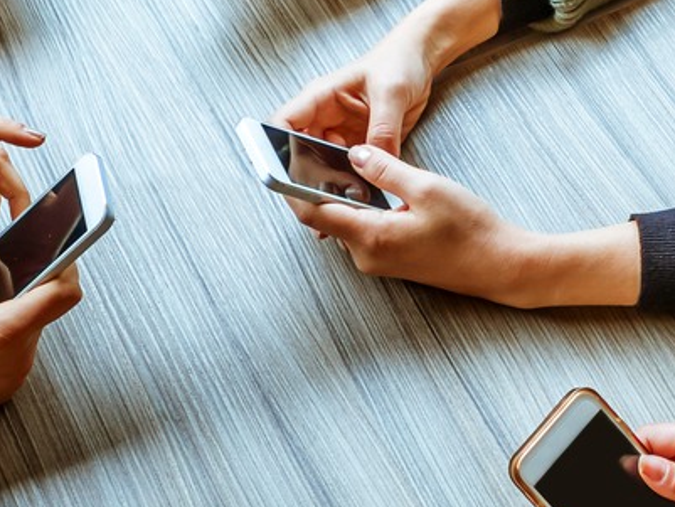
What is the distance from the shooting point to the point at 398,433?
799 mm

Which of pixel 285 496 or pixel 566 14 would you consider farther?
pixel 566 14

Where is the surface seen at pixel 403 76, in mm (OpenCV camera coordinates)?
(51, -138, 884)

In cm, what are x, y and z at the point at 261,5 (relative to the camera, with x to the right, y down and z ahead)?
(-7, -22, 98)

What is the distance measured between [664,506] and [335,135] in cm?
37

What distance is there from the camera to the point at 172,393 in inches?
32.1

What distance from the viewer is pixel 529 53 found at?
957 mm

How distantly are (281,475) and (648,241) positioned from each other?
0.31 metres

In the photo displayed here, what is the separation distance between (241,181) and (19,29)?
10.0 inches

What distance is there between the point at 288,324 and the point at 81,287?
6.4 inches

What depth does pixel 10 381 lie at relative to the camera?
2.62ft

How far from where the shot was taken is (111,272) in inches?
33.8

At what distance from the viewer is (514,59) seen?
0.95 metres

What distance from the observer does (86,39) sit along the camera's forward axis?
3.12 feet

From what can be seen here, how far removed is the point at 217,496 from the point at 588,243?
32cm

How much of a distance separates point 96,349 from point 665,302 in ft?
1.36

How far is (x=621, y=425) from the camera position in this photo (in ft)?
2.55

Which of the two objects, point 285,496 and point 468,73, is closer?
point 285,496

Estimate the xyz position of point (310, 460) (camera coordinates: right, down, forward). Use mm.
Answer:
(-19, 142, 789)

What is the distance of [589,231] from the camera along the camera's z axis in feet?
2.81
